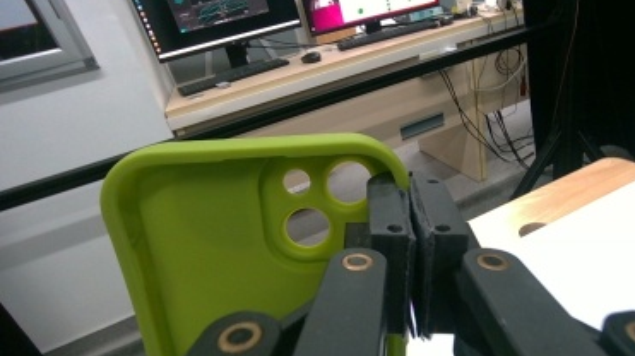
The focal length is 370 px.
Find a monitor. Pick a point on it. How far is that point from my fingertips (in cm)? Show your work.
Where the fingertips would meet: at (395, 205), depth ~ 11.4 cm
Monitor: at (202, 14), depth ~ 148.9 cm
Forward = object depth - fingertip depth = 148.9 - 11.4 = 137.5 cm
Right of the fingertips ~ -66.0 cm
Down from the fingertips ~ -67.8 cm
Straight-line distance = sqrt(forward**2 + right**2 + down**2) = sqrt(137.5**2 + (-66.0)**2 + (-67.8)**2) = 166.9 cm
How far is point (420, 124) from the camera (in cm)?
162.5
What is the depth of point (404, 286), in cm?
8.1
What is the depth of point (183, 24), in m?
1.477
